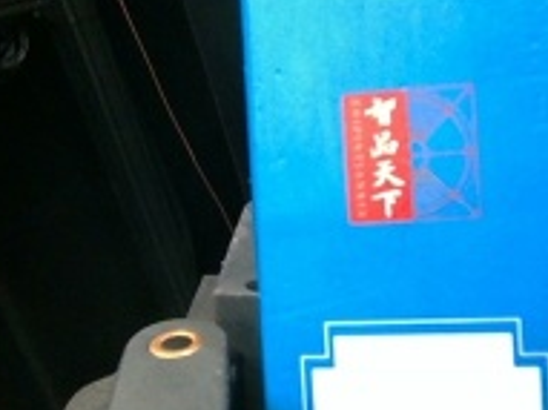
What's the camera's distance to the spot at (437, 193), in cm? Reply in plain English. The spot at (437, 193) lies at roughly 6.7 cm from the camera.
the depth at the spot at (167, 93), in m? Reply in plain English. The distance between the lens and the spot at (167, 93) is 1.458 m.
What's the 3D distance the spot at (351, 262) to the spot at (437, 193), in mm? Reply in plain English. The vector from the spot at (351, 262) to the spot at (437, 193) has a length of 12 mm.
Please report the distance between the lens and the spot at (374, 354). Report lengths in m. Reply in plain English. Relative to the camera, the spot at (374, 354) sits at a depth of 0.071 m.
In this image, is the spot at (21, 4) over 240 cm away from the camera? no
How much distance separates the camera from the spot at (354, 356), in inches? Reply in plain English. The camera sees the spot at (354, 356) at a depth of 2.8 in.
